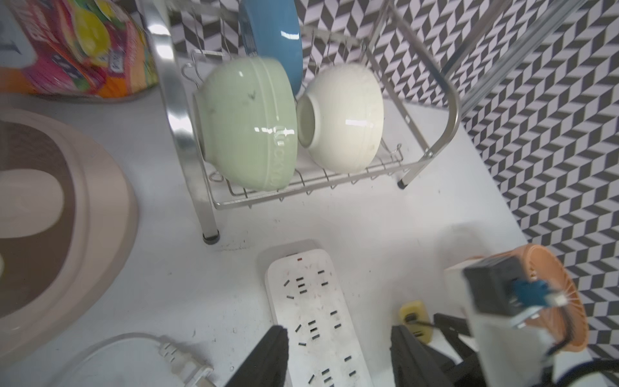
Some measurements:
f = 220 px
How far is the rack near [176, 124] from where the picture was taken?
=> 13.6 centimetres
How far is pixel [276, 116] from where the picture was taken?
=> 15.4 centimetres
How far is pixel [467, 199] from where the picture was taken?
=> 48.5 centimetres
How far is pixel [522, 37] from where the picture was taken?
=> 50.3 centimetres
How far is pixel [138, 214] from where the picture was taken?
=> 22.4 centimetres
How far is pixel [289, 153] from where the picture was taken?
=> 16.9 centimetres
